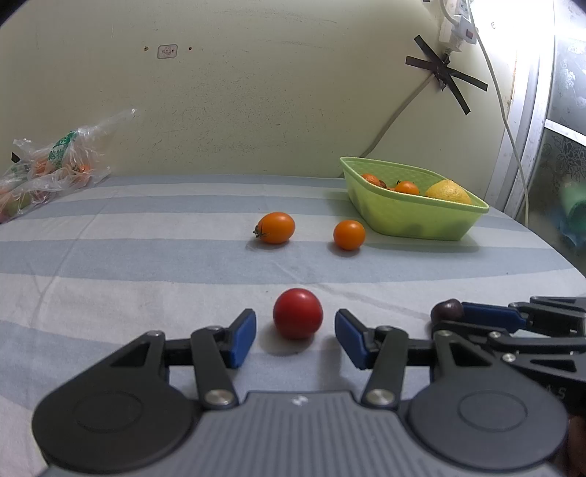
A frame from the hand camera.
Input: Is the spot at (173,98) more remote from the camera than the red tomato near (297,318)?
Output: Yep
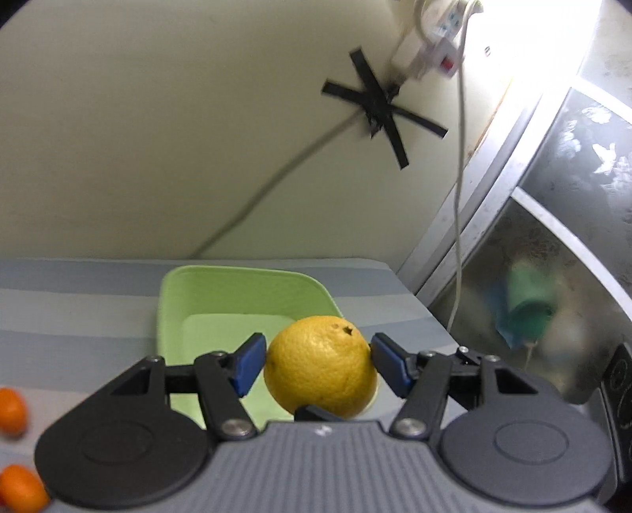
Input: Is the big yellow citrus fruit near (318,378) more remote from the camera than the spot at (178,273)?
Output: Nope
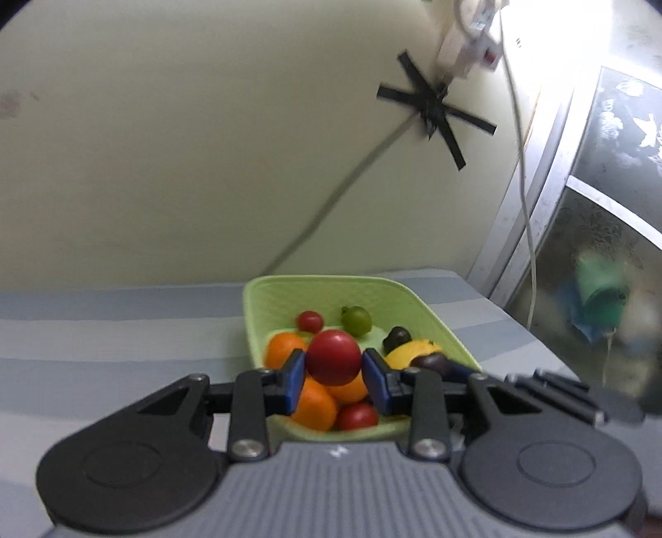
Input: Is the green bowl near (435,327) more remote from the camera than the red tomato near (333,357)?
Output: Yep
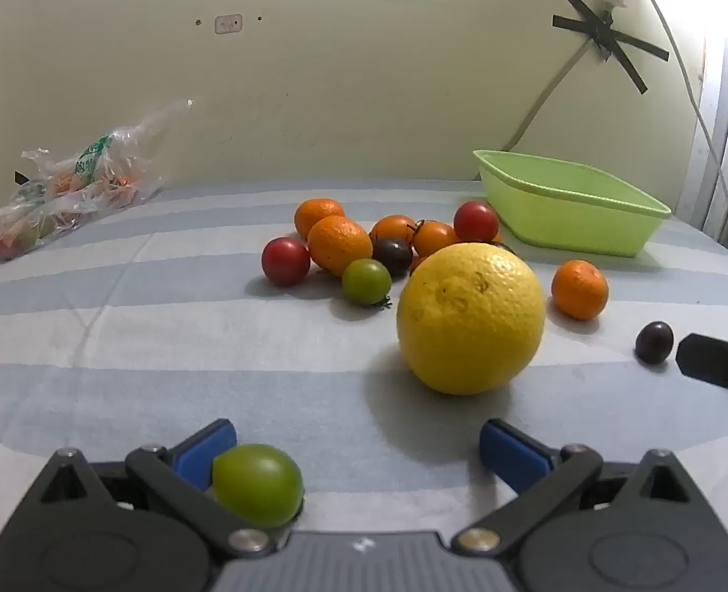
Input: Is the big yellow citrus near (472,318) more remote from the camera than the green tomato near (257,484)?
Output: Yep
